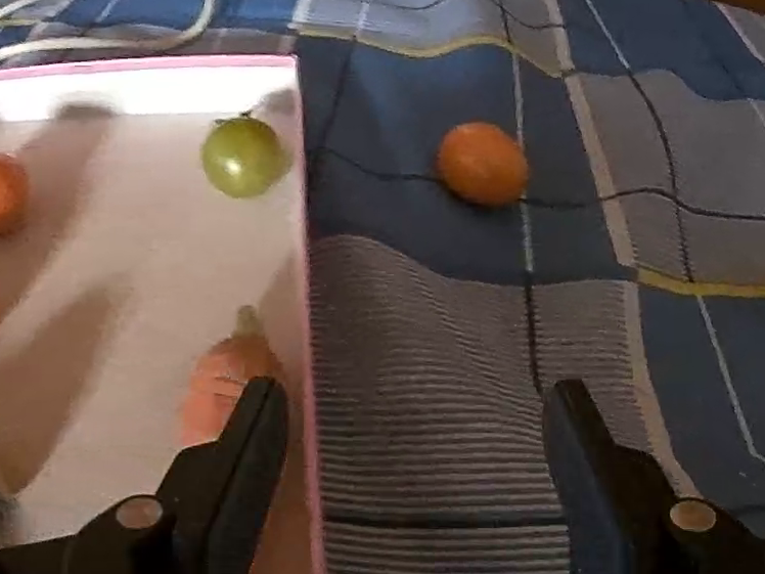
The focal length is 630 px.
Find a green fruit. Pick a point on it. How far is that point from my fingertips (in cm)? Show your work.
Where the fingertips would meet: at (411, 390), depth ≈ 13.1 cm
Green fruit: at (242, 153), depth ≈ 23.8 cm
Forward = object depth - fingertip depth = 23.8 - 13.1 = 10.7 cm
Right of the fingertips ≈ -6.6 cm
Down from the fingertips ≈ -6.3 cm
Straight-line distance = √(forward² + right² + down²) = √(10.7² + (-6.6)² + (-6.3)²) = 14.1 cm
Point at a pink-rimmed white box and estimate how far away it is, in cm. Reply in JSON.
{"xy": [163, 247], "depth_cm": 23.0}
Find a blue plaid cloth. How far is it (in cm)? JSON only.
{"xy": [726, 148], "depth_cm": 32.1}
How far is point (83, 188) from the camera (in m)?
0.248
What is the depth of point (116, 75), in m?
0.273
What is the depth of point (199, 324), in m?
0.208
